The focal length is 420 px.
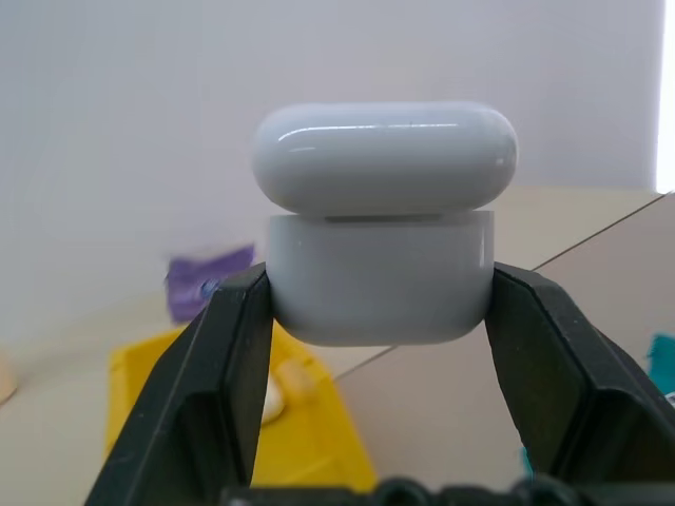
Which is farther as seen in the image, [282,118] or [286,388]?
[286,388]

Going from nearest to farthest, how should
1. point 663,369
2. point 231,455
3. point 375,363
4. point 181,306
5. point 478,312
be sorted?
point 231,455
point 478,312
point 663,369
point 375,363
point 181,306

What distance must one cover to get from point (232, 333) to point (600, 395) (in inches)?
2.20

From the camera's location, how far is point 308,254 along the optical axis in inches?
3.38

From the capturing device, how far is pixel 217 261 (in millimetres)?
490

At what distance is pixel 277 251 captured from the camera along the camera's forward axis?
0.09 meters

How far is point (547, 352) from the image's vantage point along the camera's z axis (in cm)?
6.7

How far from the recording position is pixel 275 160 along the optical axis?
73 mm

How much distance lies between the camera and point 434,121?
72 millimetres

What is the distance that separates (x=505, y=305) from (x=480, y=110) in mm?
39

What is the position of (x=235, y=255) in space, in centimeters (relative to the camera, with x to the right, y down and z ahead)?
(-12.2, -0.1, 49.8)

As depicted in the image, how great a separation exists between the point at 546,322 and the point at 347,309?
0.125 feet

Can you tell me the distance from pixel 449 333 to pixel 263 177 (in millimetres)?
50

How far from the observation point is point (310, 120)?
2.89 inches

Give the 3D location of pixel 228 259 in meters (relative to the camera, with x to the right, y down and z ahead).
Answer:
(-0.130, 0.004, 0.494)

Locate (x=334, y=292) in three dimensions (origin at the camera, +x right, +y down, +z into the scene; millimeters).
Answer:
(-1, 8, 87)

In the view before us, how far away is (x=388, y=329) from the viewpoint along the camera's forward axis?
0.292ft

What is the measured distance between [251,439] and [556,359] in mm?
53

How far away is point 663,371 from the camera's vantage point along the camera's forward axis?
0.26 meters

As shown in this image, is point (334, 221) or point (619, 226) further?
point (619, 226)

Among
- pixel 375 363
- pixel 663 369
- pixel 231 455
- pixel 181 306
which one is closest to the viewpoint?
pixel 231 455

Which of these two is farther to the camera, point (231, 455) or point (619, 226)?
point (619, 226)

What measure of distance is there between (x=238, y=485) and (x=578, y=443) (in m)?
0.06
